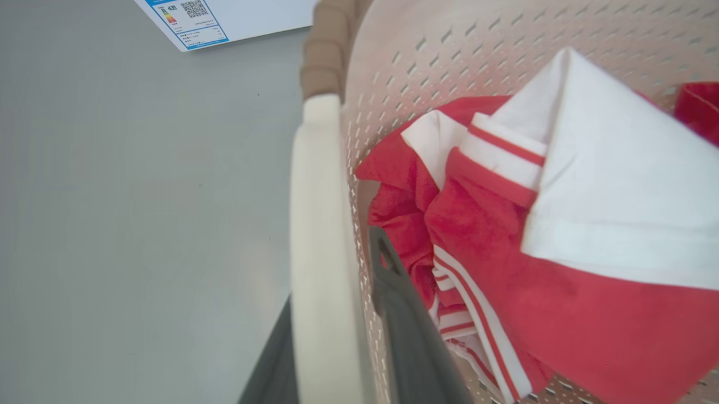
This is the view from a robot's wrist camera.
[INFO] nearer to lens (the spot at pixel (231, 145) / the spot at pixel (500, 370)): The spot at pixel (500, 370).
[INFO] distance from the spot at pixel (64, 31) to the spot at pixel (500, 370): 0.744 m.
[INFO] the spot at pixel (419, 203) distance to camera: 0.165 m.
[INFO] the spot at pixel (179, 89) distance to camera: 0.426 m.
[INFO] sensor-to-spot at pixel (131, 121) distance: 0.419 m.
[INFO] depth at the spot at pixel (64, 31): 0.422 m.
